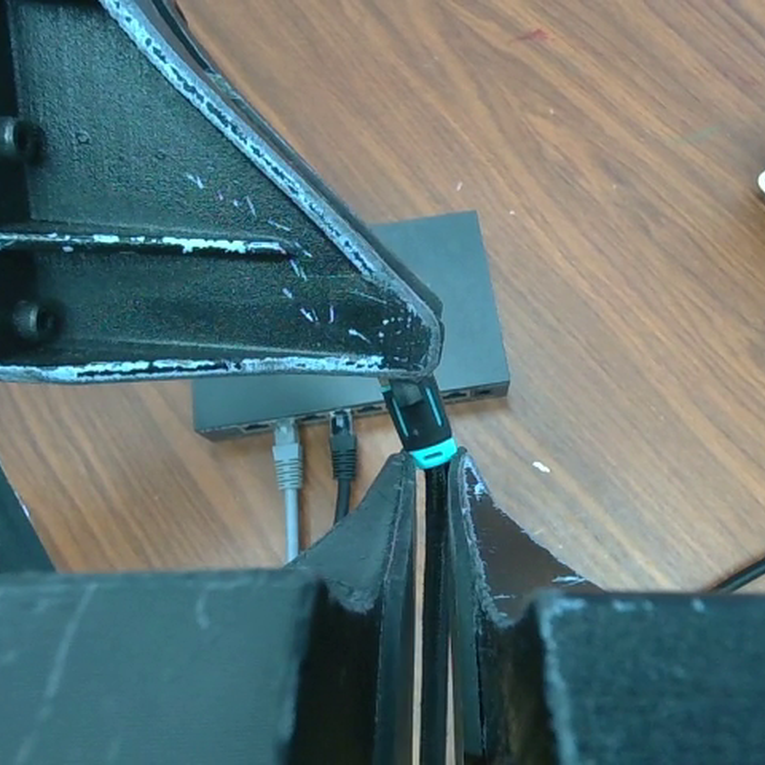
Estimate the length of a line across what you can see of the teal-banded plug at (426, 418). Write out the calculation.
Actual size ~ 1.1 cm
Edges: (395, 428), (445, 412)
Size in the image = sqrt((445 - 395)**2 + (428 - 412)**2) = 52 px
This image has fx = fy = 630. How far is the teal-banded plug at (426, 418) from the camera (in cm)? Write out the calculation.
Depth = focal length * actual size / size in the image = 630 * 1.1 / 52 = 13.3 cm
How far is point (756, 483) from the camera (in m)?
0.32
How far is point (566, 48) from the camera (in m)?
0.40
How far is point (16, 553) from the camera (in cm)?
32.0
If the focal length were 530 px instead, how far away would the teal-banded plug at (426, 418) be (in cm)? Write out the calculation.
Depth = focal length * actual size / size in the image = 530 * 1.1 / 52 = 11.2 cm
